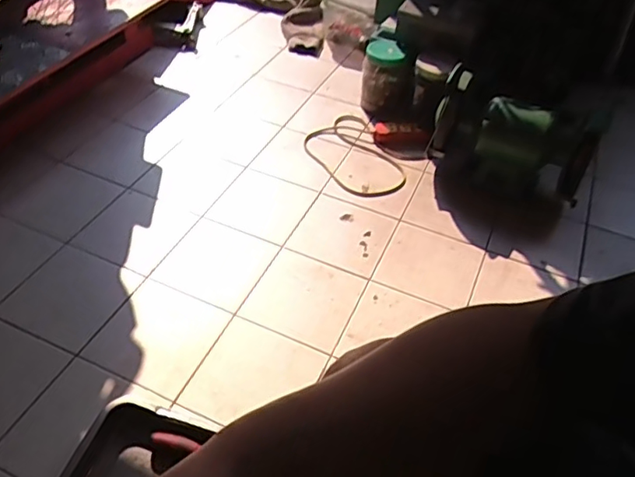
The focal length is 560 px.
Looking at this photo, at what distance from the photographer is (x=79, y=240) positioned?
115.4 centimetres

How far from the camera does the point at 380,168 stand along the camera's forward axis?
138.3 centimetres

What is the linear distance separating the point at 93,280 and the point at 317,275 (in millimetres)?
439

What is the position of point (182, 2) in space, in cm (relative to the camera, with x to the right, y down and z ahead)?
(-43.1, -75.4, 176.2)

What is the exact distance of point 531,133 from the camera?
1.235 m

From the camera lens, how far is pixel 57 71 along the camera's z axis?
135.0 centimetres

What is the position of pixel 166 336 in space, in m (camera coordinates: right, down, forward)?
(-0.272, 0.176, 1.005)

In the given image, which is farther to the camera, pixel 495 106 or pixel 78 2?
pixel 78 2

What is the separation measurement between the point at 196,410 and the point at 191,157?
0.657 metres

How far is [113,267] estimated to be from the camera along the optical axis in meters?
1.110

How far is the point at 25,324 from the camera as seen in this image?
1034 millimetres

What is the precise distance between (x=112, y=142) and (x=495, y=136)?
0.908m

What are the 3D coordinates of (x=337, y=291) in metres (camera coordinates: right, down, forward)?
(0.040, 0.105, 1.103)

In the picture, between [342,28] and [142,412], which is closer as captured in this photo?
[142,412]

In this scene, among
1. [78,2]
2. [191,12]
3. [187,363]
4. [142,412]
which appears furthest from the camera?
[191,12]

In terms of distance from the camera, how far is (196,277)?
1092mm

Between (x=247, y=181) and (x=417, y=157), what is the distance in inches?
16.65

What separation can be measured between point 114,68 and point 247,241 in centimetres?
70.7

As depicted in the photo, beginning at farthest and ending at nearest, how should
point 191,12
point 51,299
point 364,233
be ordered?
point 191,12, point 364,233, point 51,299

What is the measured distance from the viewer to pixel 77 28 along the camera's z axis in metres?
1.470

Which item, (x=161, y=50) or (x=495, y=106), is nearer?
(x=495, y=106)

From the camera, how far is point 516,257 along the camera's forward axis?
1156 millimetres

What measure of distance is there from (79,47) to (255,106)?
0.474m
